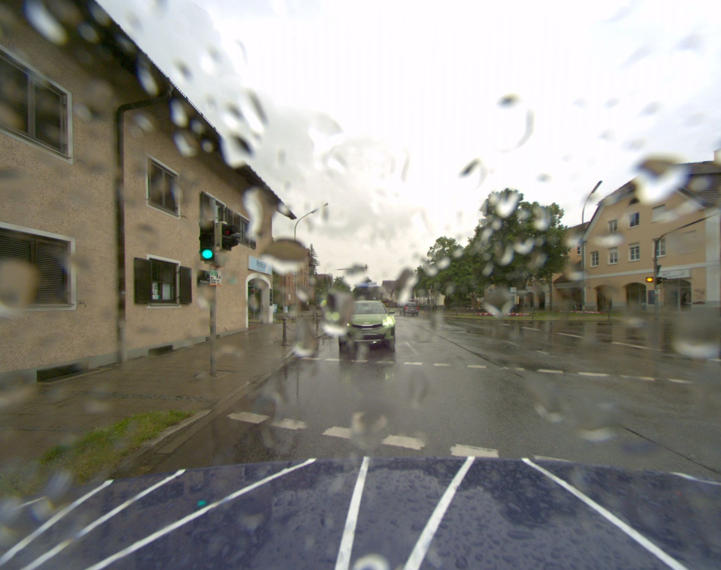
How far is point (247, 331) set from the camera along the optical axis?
14.3m

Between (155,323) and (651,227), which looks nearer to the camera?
(155,323)

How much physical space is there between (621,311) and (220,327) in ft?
116

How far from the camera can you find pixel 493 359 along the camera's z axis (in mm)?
8077

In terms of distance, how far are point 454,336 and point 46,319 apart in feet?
40.4

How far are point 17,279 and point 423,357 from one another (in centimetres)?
845

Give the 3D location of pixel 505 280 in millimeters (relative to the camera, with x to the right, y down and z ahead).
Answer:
(15063, -358, 31491)

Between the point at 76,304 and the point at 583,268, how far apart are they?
41.7m

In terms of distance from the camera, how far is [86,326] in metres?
6.50

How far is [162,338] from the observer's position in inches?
343

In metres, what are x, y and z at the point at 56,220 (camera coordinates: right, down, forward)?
(-5.71, -1.19, 6.05)

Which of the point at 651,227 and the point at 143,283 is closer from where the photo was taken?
the point at 143,283

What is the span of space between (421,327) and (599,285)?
1042 inches

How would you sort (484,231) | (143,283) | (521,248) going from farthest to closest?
(484,231) > (521,248) > (143,283)

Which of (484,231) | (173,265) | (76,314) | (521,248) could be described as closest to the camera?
(76,314)

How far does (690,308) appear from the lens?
23.2 metres

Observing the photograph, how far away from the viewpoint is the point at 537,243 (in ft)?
101

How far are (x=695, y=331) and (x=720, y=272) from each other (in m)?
4.63

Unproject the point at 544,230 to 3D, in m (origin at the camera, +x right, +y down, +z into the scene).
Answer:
(17.50, -5.11, 29.20)

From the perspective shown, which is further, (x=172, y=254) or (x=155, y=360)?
(x=172, y=254)

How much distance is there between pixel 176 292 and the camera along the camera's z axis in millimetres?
9453

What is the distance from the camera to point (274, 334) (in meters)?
14.2

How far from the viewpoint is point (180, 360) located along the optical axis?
8189 millimetres
